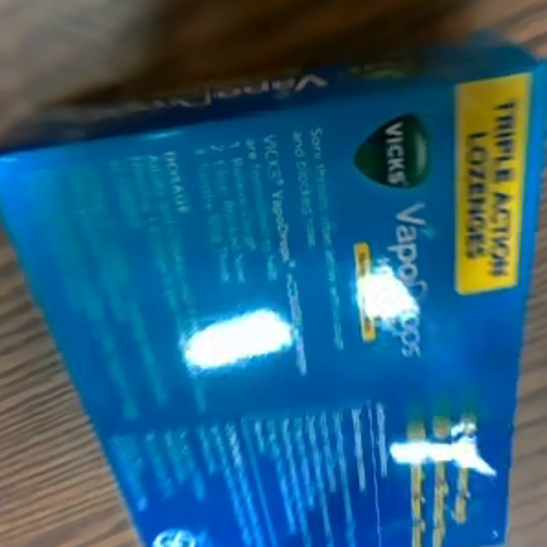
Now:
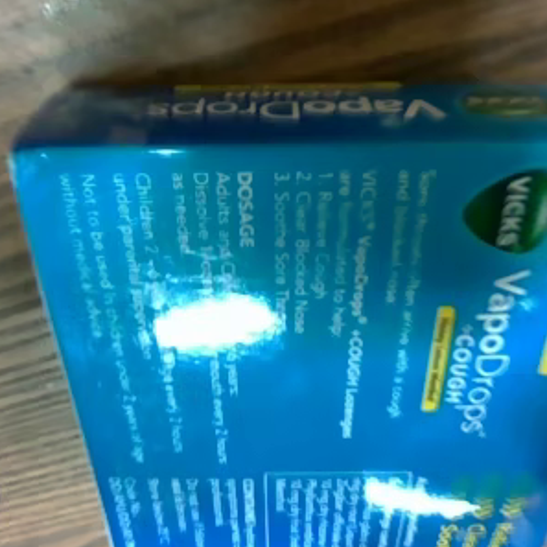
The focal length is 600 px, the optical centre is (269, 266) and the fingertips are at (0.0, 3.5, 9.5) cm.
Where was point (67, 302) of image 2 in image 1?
[47, 283]
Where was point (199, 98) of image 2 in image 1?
[134, 101]
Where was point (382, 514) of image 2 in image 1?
[353, 445]
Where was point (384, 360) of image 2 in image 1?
[319, 298]
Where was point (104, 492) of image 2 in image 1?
[109, 454]
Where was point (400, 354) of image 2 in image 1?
[332, 291]
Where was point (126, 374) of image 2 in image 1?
[106, 339]
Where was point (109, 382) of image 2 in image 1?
[94, 348]
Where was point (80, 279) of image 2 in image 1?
[54, 259]
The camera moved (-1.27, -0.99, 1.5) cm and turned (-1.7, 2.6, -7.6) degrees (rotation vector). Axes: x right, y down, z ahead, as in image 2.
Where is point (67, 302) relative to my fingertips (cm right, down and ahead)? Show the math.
Same point in image 1: (47, 283)
Lens distortion: small
Corrected for the turn = (47, 283) rotated by (1.7, -2.6, 7.6) degrees = (16, 234)
Shift in y = 234 - 302 = -68 px
Pixels from centre = 234 - 266 = -32 px
Depth = (focal length * move down - pixels from centre * move ahead) / shift = (600 * (-0.99) - (-32) * 1.5) / (-68) = (-594 - (-48)) / (-68) = -546 / (-68) = 8.0 cm
Right of the camera = (x - centre x) * depth / focal length = (67 - 269) * 8.0 / 600 = -2.7 cm
Down from the camera = (y - centre y) * depth / focal length = (302 - 266) * 8.0 / 600 = 0.5 cm
Offset = (right, down, depth) - fingertips = (-2.7, 0.5, 8.0) - (0.0, 3.5, 9.5) = (-2.7, -3.0, -1.5) cm
Between the fingers? no
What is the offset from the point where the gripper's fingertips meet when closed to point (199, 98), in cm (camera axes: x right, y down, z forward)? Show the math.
Same point in image 1: (134, 101)
Lens distortion: small
Corrected for the turn = (134, 101) rotated by (1.7, -2.6, 7.6) degrees = (129, 61)
Shift in x = 129 - 199 = -70 px
Pixels from centre = 129 - 269 = -140 px
Depth = (focal length * move right - pixels from centre * move ahead) / shift = (600 * (-1.27) - (-140) * 1.5) / (-70) = (-762 - (-210)) / (-70) = -552 / (-70) = 7.9 cm
Right of the camera = (x - centre x) * depth / focal length = (199 - 269) * 7.9 / 600 = -0.9 cm
Down from the camera = (y - centre y) * depth / focal length = (98 - 266) * 7.9 / 600 = -2.2 cm
Offset = (right, down, depth) - fingertips = (-0.9, -2.2, 7.9) - (0.0, 3.5, 9.5) = (-0.9, -5.7, -1.6) cm
Between the fingers? no
